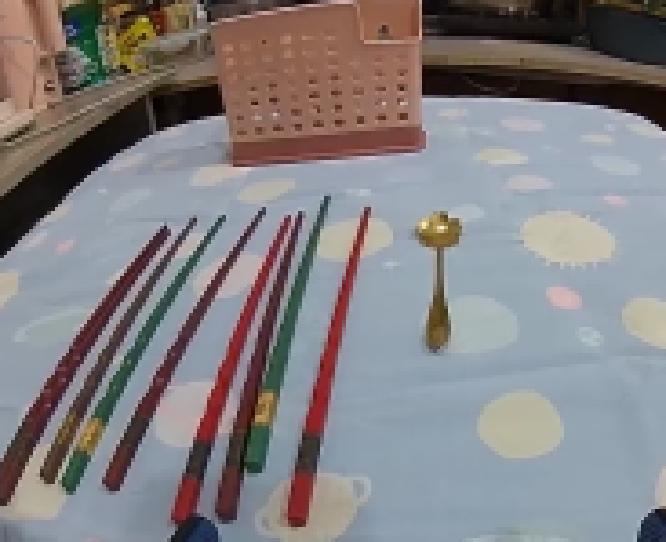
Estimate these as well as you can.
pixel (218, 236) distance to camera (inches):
15
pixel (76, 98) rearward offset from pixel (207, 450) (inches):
23
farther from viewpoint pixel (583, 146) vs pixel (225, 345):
pixel (583, 146)
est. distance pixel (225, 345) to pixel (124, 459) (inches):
3
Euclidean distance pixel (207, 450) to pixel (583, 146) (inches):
17
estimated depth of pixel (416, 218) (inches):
14
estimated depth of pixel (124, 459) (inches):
8
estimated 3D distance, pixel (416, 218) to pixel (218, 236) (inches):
6
